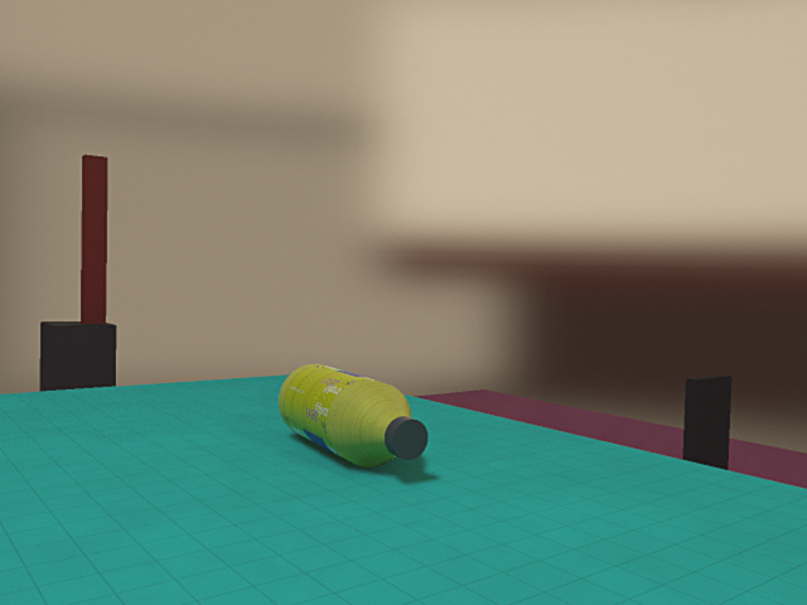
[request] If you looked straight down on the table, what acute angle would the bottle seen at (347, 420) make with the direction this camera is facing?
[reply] 30 deg
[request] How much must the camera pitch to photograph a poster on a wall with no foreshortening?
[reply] 2 deg
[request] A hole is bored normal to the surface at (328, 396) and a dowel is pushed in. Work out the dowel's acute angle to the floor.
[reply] 36 deg
